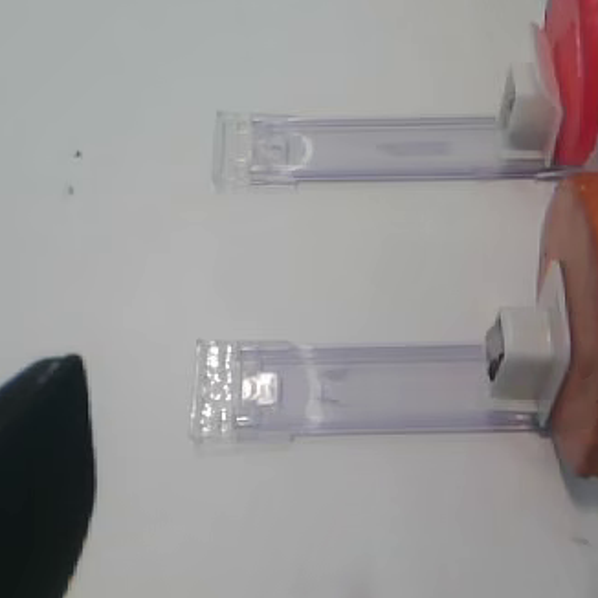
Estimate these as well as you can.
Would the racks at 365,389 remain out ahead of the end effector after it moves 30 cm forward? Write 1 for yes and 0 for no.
0

